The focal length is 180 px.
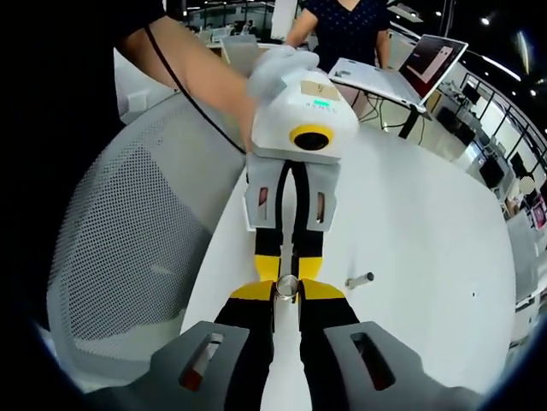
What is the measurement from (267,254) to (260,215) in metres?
0.032

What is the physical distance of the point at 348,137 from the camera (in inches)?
4.06

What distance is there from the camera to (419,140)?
1.916 m

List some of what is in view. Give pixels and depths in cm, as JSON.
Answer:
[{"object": "laptop", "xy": [385, 77], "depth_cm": 40.0}, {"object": "spring", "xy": [288, 287], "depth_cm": 11.9}]

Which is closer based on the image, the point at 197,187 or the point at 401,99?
the point at 197,187

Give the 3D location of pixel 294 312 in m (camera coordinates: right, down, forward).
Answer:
(0.017, 0.140, 0.200)

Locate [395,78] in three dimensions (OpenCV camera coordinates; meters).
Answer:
(0.389, -0.421, 0.417)

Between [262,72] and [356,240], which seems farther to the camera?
[356,240]

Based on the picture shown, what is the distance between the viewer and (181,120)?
20.7cm

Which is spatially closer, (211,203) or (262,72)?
(262,72)

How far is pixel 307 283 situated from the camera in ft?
0.334

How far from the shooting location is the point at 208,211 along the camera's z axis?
273mm

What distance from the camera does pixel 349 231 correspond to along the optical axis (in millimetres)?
273

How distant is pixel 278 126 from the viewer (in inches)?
4.00

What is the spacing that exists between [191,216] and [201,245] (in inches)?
1.95

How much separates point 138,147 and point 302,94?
0.196 meters

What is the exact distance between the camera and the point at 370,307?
20.4cm

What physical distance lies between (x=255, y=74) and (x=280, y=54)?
2.2cm
